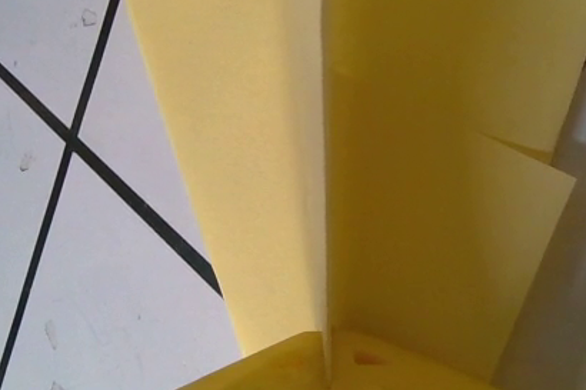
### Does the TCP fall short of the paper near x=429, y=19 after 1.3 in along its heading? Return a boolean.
false

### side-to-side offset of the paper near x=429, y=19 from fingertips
right: 0.015 m

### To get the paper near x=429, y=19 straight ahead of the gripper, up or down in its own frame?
up

